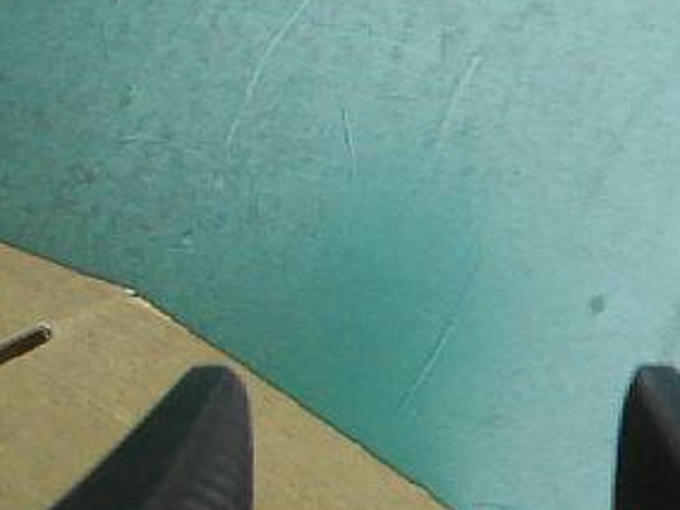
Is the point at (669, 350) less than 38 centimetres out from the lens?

Yes

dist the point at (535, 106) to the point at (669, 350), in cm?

6.9 centimetres

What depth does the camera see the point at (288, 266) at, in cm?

29.5 centimetres

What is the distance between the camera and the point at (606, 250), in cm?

29.2 centimetres

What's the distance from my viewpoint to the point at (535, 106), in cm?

29.0 centimetres

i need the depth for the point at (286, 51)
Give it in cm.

29.0 centimetres

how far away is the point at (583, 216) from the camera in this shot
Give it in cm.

29.1 centimetres

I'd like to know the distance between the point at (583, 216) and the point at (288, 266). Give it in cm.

7.4 centimetres

